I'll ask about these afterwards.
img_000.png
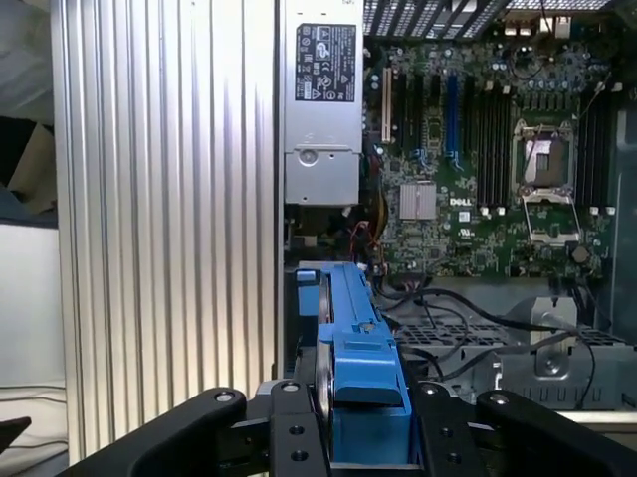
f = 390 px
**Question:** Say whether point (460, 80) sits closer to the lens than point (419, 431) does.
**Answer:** no

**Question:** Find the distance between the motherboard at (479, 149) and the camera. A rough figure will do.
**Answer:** 469 mm

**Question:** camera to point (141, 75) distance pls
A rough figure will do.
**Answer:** 485 mm

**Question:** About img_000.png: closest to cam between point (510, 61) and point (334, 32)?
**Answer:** point (334, 32)

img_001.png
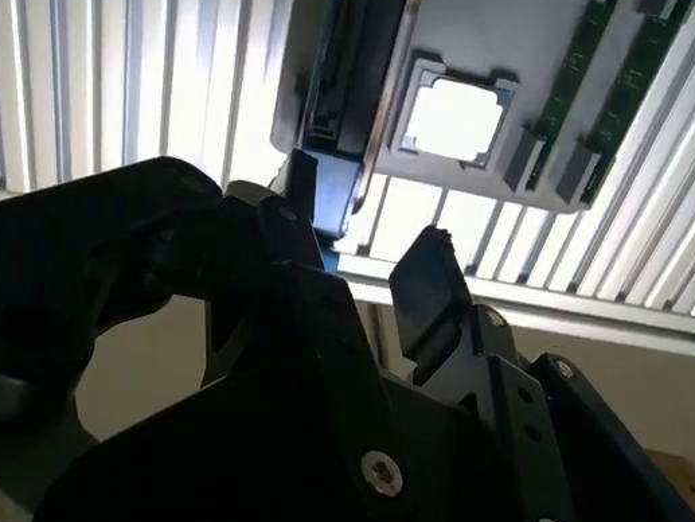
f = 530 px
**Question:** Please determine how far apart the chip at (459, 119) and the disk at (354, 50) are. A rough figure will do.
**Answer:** 161 mm

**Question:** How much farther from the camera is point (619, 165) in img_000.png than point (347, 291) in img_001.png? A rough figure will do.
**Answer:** 379 mm

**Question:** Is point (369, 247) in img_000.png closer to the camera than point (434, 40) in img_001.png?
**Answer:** no

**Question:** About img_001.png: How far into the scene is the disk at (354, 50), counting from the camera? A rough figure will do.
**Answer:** 154 mm

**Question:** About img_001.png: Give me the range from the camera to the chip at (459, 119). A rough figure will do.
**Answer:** 301 mm

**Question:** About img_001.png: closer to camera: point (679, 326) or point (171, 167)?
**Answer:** point (171, 167)

